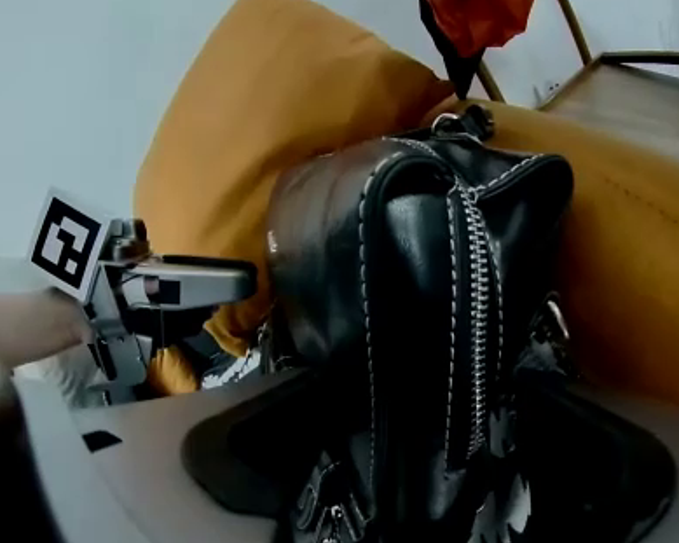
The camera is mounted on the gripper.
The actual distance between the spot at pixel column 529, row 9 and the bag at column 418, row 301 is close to 7.6in.
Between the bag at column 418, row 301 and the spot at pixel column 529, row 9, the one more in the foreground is the bag at column 418, row 301.
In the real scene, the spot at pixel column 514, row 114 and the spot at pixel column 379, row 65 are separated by 6.1in, point to point.
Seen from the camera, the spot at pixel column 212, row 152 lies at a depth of 12.6in.
